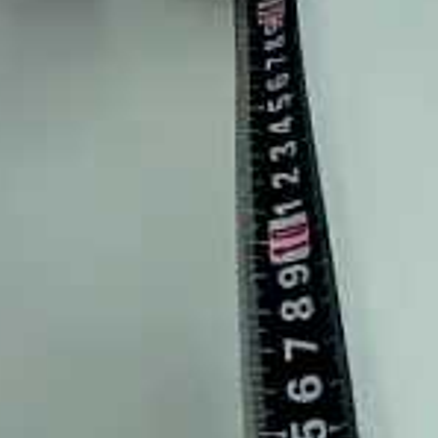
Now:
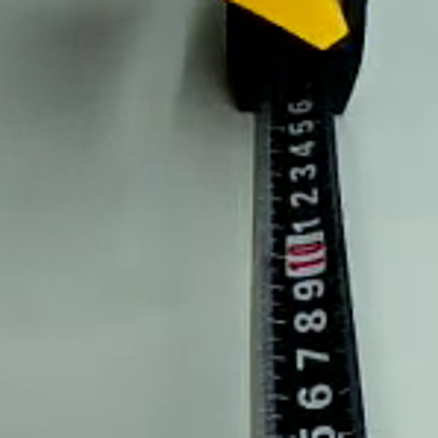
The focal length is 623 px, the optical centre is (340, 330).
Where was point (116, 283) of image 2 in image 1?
[130, 121]
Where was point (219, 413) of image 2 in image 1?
[222, 201]
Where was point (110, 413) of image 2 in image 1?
[129, 213]
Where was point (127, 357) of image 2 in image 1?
[143, 171]
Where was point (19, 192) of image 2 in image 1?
[41, 71]
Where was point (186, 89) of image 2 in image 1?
out of view
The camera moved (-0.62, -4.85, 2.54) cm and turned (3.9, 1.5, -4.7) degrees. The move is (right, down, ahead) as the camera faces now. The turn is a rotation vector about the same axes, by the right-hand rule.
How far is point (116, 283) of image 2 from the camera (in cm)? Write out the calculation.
Same point in image 1: (130, 121)
Lens distortion: too large to triangulate
Depth by eye ≈ 16.7 cm
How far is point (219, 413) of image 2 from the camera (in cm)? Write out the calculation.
Same point in image 1: (222, 201)
Lens distortion: small
Without the rotation = (222, 201) rotated by (-3.9, -1.5, 4.7) degrees = (216, 234)
Parallax in y = 234 - 413 = -179 px
Pixels from centre = 234 - 330 = -96 px
Depth = (focal length * move down - pixels from centre * move ahead) / parallax = (623 * (-4.85) - (-96) * 2.54) / (-179) = (-3021.55 - (-243.84)) / (-179) = -2777.71 / (-179) = 15.5 cm
